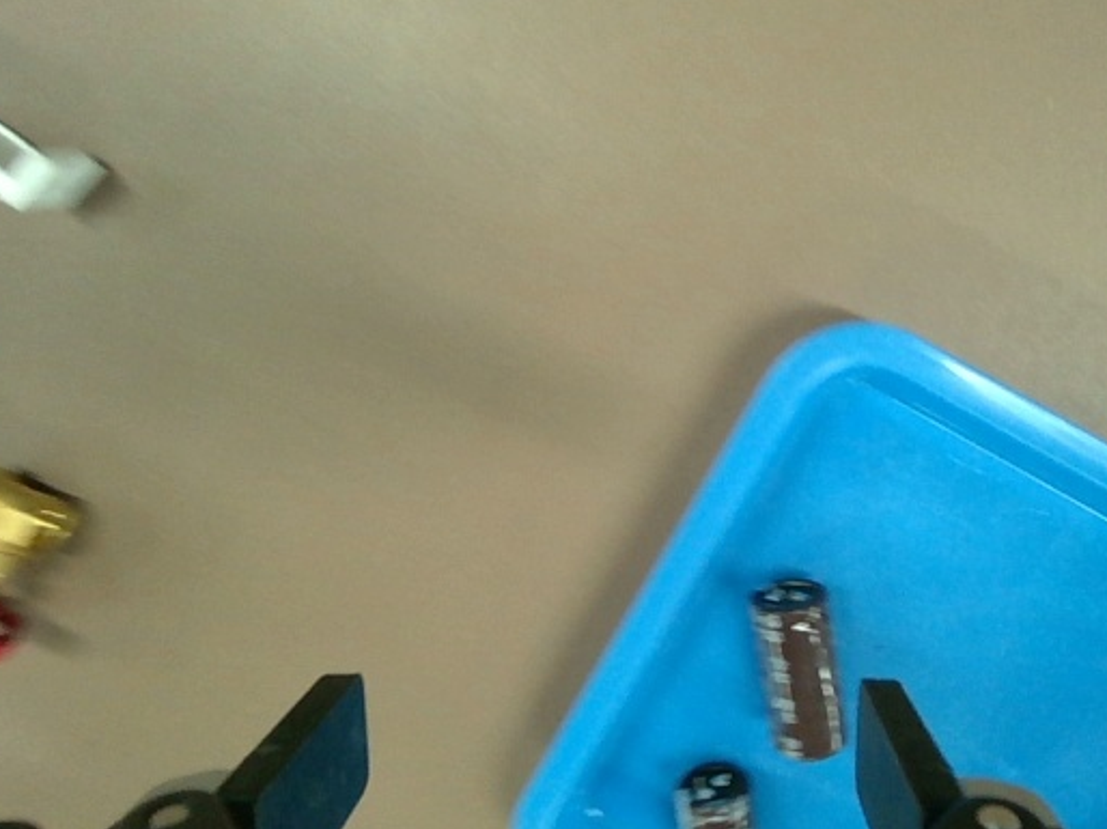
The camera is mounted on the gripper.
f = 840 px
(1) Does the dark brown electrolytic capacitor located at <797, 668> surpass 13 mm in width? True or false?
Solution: true
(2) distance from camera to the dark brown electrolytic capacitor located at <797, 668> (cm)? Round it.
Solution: Estimated at 30 cm.
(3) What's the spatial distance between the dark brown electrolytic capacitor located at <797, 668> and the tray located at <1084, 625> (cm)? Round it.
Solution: The distance is about 11 cm.
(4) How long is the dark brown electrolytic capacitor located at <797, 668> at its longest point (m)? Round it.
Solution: close to 0.07 m
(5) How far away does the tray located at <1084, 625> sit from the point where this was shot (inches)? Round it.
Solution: That's 12 in.
